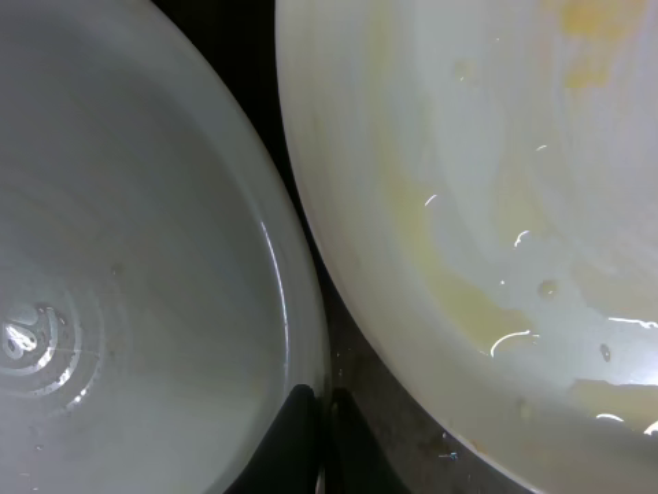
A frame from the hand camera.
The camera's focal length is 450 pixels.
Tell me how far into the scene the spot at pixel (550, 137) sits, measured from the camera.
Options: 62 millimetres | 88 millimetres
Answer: 88 millimetres
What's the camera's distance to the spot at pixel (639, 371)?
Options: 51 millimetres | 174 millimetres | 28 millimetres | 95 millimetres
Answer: 95 millimetres
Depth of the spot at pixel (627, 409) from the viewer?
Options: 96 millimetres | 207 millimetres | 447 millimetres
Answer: 96 millimetres
